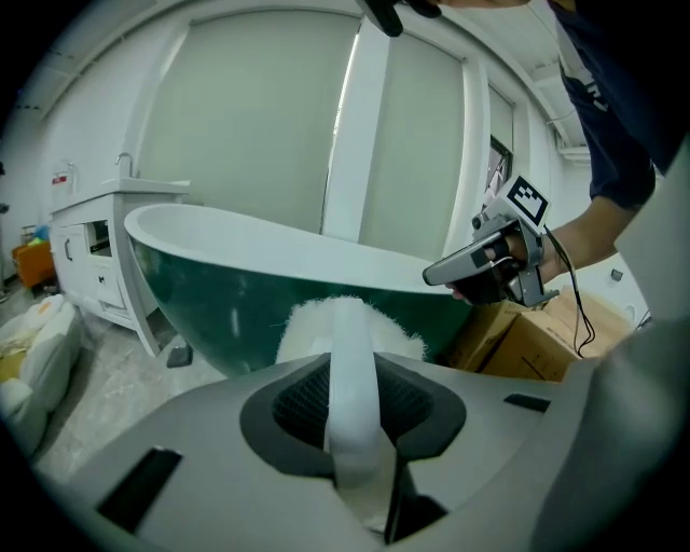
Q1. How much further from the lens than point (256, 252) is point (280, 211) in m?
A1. 0.215

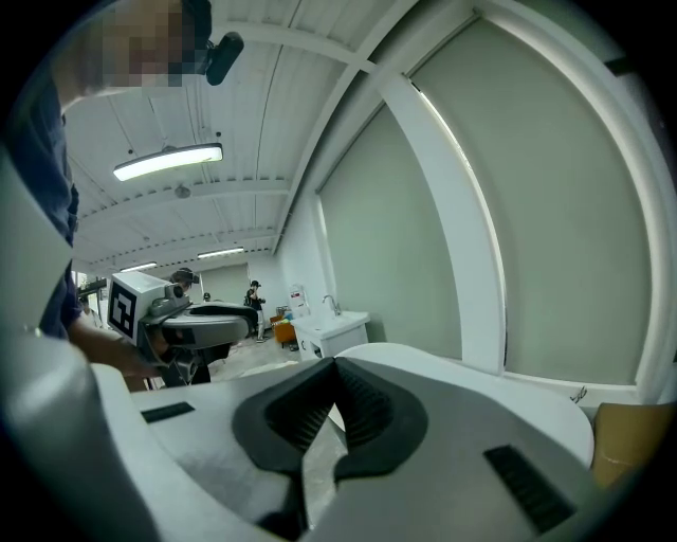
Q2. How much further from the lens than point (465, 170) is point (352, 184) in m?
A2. 0.909

